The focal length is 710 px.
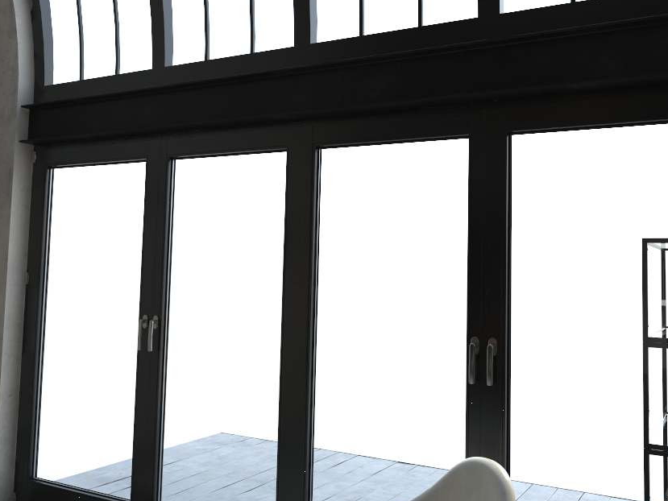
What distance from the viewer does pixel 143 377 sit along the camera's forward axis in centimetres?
419

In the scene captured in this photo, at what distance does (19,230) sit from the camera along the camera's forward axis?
4.72 meters

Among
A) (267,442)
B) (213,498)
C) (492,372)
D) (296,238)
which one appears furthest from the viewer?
(267,442)

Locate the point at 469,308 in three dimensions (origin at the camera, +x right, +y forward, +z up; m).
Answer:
(0.61, 3.23, -0.26)

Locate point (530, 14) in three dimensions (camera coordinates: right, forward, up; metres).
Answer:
(0.88, 3.12, 1.05)

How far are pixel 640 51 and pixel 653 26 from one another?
0.11 m

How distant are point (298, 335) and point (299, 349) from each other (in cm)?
7

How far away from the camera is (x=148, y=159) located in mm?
4254

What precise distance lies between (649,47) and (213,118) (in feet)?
7.42

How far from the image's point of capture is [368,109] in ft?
11.5

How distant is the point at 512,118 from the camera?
3.16 metres

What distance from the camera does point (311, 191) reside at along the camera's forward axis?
3674mm

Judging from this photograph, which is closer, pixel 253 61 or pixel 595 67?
pixel 595 67

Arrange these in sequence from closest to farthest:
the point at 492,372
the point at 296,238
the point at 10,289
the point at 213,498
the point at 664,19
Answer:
the point at 664,19, the point at 492,372, the point at 296,238, the point at 10,289, the point at 213,498

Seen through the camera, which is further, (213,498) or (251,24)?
(213,498)

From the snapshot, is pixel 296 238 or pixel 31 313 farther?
pixel 31 313

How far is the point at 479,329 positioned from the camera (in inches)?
126

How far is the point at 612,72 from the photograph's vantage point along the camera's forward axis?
2.92 meters

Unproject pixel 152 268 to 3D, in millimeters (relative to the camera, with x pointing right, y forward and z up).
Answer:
(-1060, 4199, -104)

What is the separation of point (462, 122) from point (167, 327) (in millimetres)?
2088

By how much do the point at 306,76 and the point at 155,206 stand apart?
124 centimetres

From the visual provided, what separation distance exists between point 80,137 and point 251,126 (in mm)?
1259

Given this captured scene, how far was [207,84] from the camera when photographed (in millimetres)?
3994
